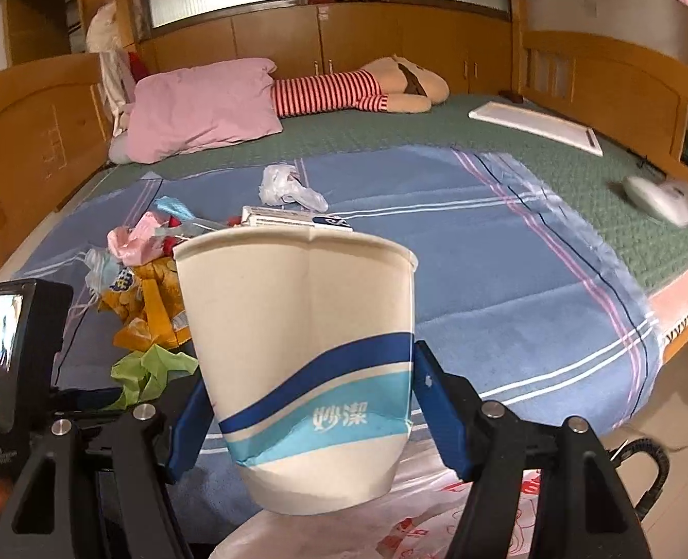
- Depth estimate for pixel (275, 484), please.
- Estimated at 7.7 cm.
- Looking at this photo, what's the depth of pixel (435, 319)?
- Roughly 30.7 cm.
- I want to know how far pixel (449, 411) is from the camera.
- Around 7.9 cm.
- Is pixel (386, 416) less than 4 cm away from where the picture was taken?
- no
